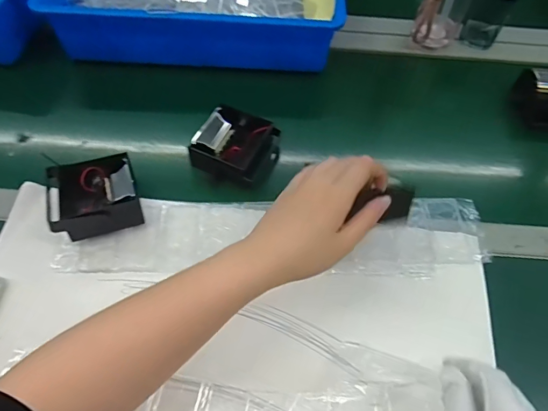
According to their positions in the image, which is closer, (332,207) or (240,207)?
(332,207)

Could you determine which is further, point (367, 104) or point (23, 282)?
point (367, 104)

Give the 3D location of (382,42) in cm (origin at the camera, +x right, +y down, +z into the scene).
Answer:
(18.5, -27.8, 71.4)

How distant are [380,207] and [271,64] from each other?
1.134 ft

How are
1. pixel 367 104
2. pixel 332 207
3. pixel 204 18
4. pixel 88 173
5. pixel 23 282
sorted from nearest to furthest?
pixel 332 207 → pixel 23 282 → pixel 88 173 → pixel 204 18 → pixel 367 104

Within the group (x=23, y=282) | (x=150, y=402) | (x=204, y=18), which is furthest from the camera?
(x=204, y=18)

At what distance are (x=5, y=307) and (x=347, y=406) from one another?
0.362 metres

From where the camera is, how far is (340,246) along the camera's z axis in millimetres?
343

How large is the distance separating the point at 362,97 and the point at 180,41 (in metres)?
0.371

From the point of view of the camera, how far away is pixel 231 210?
50.5 centimetres

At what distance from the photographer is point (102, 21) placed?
56.0 cm

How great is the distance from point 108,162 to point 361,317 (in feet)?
1.130

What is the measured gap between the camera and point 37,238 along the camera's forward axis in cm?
47.5

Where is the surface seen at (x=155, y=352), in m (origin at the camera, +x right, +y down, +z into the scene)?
(-0.085, 0.106, 0.301)

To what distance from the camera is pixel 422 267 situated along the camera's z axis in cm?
47.6

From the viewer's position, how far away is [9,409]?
266mm

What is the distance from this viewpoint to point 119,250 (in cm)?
47.2

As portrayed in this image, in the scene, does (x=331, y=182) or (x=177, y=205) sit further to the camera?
(x=177, y=205)

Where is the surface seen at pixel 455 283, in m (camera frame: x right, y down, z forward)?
(0.204, 0.087, 0.469)

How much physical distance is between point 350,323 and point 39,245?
1.177 ft

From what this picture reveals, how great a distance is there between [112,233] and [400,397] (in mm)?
353

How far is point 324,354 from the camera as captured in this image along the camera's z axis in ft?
1.398

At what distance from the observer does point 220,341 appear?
42.9 centimetres
